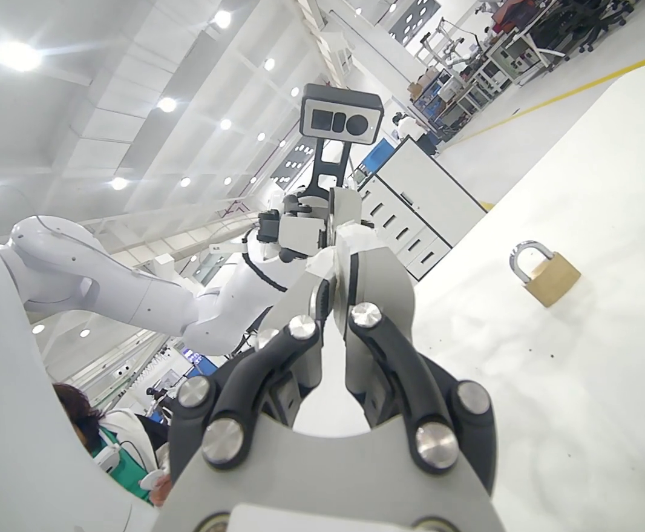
Question: Give an estimate of the distance between the table @ column 625, row 181 and the surface at column 281, row 136. Measure in centimetres. Digits only. Answer 'none' if you can't see it.
Answer: 623.8

Question: Point to a padlock. Answer 'none' if you can't see it.
Answer: column 545, row 277

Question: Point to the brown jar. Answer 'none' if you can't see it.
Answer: none

Question: Distance of the surface at column 594, row 391 from the lens, in centimetres? Digits only.
Answer: 18.7

